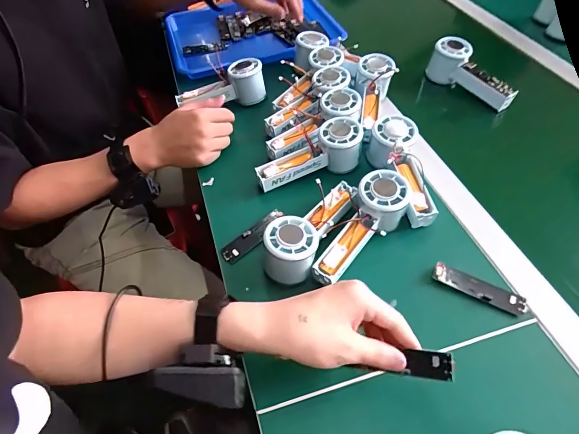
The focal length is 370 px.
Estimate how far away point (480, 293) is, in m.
0.395
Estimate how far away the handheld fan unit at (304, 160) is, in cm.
51.3
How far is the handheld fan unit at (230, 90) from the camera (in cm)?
61.8
